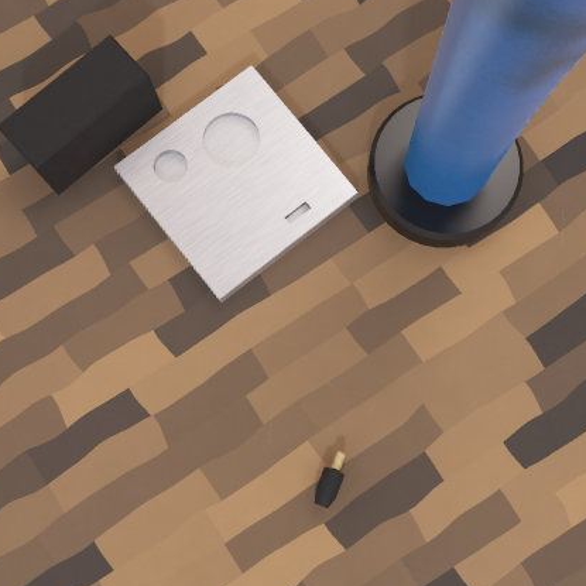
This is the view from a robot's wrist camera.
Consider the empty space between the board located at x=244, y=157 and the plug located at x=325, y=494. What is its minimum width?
10.8 cm.
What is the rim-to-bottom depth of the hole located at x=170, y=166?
0.5 cm.
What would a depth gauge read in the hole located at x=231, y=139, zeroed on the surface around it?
0.4 cm.
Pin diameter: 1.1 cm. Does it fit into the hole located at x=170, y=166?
Yes.
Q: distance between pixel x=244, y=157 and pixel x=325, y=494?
20.1 cm.
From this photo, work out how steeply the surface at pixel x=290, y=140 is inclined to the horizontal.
0 degrees.
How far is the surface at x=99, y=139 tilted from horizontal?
90 degrees.
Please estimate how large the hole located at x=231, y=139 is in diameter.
3.4 cm.
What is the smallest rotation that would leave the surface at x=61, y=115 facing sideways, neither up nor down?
90 degrees.
